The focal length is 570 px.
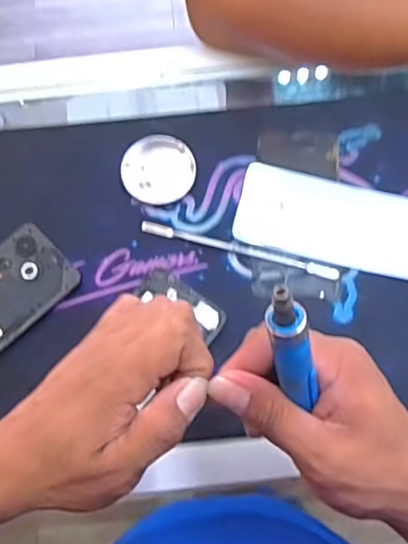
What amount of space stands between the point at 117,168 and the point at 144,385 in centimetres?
27.1

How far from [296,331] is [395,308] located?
0.770 ft

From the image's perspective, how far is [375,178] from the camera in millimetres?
499

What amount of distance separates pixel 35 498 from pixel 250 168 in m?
0.317

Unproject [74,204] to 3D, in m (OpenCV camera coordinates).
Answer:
(-0.114, -0.060, 0.497)

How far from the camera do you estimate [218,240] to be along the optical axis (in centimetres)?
48.2

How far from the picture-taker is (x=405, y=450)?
0.283 m

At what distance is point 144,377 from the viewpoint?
281 mm

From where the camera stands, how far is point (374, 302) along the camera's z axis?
45.8cm

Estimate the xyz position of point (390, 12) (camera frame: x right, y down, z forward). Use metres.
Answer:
(0.159, -0.221, 0.479)

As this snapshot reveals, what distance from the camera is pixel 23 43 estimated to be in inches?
73.28

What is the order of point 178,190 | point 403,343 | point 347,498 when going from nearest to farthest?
point 347,498 → point 403,343 → point 178,190

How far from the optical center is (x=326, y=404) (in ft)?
0.947

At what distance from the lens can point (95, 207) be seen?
49.4cm

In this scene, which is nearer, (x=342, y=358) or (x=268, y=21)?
(x=342, y=358)

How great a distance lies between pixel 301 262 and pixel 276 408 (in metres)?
0.206

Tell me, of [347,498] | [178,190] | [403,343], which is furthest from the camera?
[178,190]

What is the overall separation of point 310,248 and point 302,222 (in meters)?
0.024

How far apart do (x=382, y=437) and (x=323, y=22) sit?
0.362 metres

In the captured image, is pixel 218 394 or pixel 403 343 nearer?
pixel 218 394

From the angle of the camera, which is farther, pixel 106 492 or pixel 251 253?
pixel 251 253

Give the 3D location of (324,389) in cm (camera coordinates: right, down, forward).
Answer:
(6.1, 5.9, 28.9)

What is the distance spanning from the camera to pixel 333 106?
528mm
